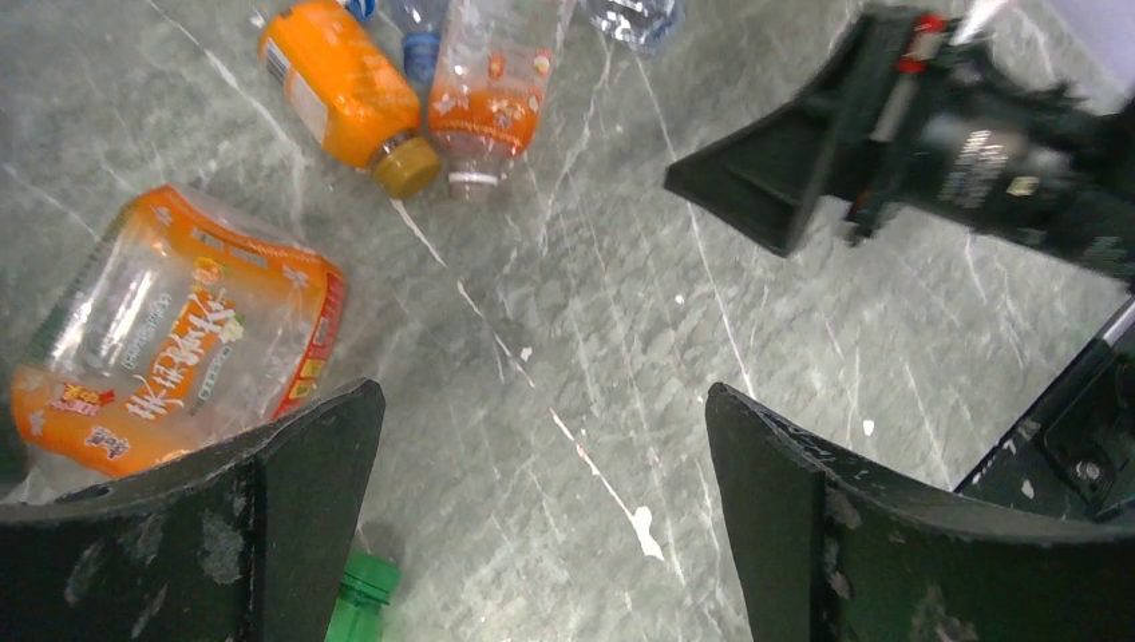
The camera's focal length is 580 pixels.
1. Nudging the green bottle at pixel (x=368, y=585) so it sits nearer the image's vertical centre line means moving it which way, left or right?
right
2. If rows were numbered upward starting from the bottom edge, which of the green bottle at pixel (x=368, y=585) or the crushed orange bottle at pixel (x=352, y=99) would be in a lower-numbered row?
the green bottle
